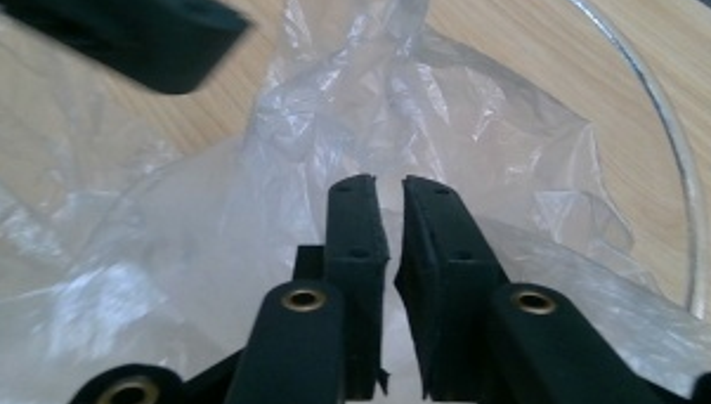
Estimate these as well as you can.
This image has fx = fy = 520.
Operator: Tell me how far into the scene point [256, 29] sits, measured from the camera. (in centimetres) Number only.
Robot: 33.4
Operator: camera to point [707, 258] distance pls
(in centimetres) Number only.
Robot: 27.1
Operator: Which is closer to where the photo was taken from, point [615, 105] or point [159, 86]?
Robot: point [159, 86]
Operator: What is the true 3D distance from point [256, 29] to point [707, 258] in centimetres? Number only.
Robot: 29.5
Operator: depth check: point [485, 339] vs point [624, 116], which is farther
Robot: point [624, 116]
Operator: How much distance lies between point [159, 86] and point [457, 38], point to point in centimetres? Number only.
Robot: 27.6
